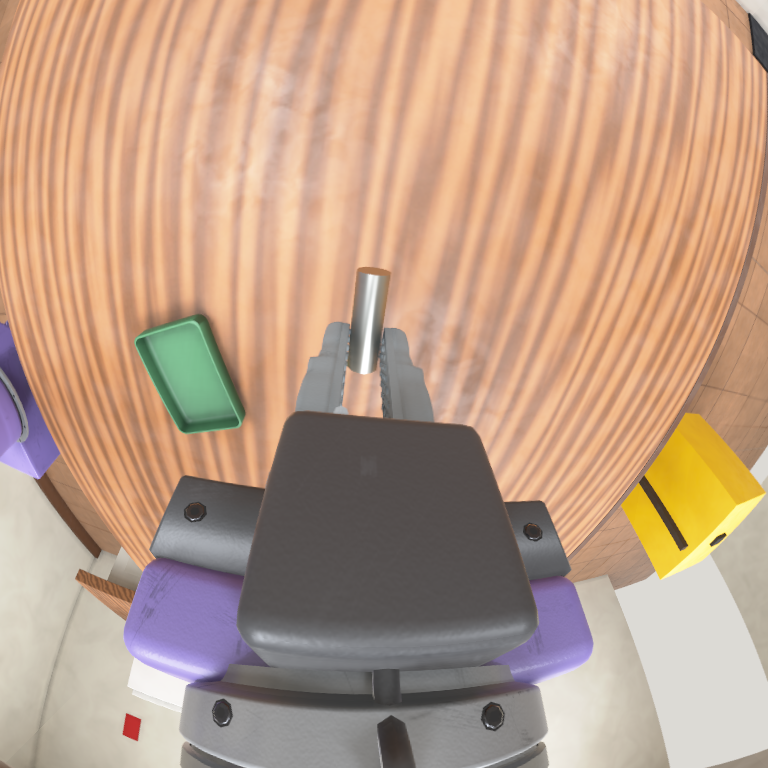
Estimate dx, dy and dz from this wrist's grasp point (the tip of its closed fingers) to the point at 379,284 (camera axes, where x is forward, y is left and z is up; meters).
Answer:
(-0.024, -0.007, 0.022)

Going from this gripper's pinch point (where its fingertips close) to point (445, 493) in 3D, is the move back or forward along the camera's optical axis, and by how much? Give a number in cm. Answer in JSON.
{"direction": "back", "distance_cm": 12.7}

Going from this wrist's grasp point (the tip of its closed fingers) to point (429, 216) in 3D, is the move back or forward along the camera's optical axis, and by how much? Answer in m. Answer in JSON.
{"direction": "forward", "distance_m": 0.088}

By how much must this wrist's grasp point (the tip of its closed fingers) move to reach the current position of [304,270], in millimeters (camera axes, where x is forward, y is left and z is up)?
(110, 60, 77)

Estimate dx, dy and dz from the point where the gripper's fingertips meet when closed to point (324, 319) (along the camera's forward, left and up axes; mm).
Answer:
(136, 46, 38)

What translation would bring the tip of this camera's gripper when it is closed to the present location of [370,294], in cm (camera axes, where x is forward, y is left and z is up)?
(-2.3, -0.3, 1.7)

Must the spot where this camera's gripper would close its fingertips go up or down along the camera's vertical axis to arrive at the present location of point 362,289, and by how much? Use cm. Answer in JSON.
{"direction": "up", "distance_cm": 2.0}

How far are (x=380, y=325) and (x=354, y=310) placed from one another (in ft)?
0.046

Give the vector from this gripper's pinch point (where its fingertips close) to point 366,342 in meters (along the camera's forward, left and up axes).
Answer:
(-0.010, -0.001, -0.002)

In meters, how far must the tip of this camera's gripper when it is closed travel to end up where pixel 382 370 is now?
0.025

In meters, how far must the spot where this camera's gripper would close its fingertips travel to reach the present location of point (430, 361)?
0.174

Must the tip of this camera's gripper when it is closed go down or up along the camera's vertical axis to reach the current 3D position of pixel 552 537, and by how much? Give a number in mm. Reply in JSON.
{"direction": "down", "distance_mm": 54}

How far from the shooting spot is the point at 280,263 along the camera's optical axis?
27.1cm

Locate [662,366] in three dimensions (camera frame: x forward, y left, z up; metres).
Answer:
(0.347, -0.380, 0.024)

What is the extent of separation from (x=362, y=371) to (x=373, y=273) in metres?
0.049

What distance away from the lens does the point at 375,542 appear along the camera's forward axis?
0.033 metres

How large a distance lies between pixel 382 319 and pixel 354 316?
0.013 metres

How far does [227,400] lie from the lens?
0.344m

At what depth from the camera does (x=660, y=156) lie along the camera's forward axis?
0.205 meters

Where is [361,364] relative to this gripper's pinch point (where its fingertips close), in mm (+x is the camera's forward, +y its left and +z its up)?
(-4, 2, -13)
